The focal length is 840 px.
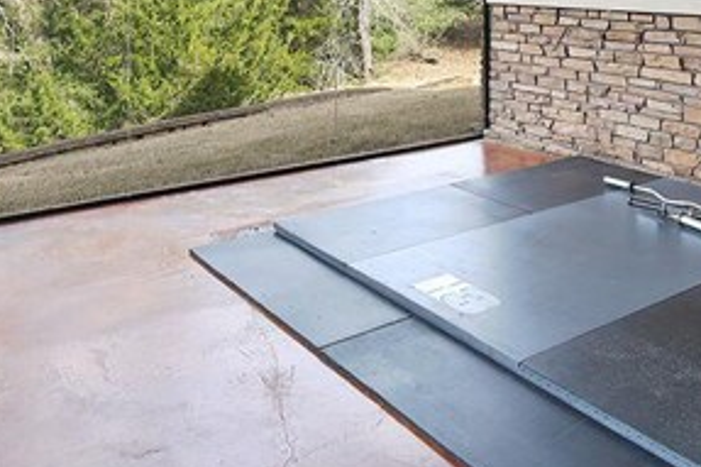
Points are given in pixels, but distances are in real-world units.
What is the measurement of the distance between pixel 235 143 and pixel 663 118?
311cm

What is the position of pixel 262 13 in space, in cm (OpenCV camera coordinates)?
(-67, -170, 637)

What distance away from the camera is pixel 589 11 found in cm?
617

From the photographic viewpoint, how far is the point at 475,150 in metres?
6.98

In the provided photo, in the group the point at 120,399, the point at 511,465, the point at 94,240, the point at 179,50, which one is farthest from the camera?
the point at 179,50

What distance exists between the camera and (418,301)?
366cm

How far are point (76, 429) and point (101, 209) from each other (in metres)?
2.84

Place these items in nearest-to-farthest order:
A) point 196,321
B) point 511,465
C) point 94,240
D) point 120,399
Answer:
point 511,465 → point 120,399 → point 196,321 → point 94,240

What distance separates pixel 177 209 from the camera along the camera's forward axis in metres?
5.50

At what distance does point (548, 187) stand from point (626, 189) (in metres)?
0.50

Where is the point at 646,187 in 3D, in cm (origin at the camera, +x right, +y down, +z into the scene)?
(193, -31, 540)

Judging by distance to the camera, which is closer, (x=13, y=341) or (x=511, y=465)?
(x=511, y=465)

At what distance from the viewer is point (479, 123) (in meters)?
7.58

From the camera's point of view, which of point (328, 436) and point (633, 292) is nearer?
point (328, 436)

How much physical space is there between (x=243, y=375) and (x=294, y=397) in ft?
0.90

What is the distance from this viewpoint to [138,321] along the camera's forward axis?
374 centimetres

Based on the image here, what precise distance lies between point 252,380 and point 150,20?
3.43m

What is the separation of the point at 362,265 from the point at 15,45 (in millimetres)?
2849

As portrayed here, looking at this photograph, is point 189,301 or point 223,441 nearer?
point 223,441

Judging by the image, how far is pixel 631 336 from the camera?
10.8ft

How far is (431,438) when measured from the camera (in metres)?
2.76

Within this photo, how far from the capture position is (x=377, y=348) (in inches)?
132

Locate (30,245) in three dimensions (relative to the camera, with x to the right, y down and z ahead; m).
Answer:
(-1.80, 0.06, 4.79)
